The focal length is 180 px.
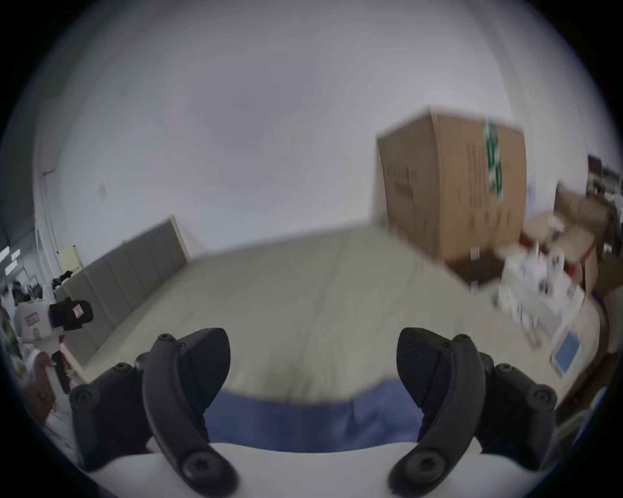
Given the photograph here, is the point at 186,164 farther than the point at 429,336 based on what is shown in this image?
Yes

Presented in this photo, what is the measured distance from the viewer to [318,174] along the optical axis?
3.389 feet

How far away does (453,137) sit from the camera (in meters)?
0.377

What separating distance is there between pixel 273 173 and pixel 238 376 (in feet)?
3.373

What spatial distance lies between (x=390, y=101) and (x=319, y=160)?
595 millimetres

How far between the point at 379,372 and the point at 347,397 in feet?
0.268

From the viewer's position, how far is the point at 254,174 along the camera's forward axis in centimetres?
104.1

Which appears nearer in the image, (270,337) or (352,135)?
(270,337)

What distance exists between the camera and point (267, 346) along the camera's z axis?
41.7cm

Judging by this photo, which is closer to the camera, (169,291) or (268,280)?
(268,280)

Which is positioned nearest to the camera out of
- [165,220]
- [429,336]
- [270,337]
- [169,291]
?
[429,336]

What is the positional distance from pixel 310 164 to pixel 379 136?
1.444ft

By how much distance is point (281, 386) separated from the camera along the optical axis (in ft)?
1.009

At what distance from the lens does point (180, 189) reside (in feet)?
3.538

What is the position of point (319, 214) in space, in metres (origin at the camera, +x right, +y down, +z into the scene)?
(0.052, -0.215, 1.134)

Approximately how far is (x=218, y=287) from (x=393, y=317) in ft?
2.345

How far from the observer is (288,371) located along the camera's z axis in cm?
34.3

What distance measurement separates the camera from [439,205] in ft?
1.591

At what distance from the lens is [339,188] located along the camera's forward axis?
1063mm

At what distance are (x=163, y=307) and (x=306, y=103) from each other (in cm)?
132.6

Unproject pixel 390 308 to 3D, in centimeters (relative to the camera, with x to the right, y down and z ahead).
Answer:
(21.1, 15.8, 44.8)

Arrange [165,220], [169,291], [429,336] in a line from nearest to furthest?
[429,336]
[169,291]
[165,220]

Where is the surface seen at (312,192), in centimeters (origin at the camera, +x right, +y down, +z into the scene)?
(0.7, -34.6, 107.8)
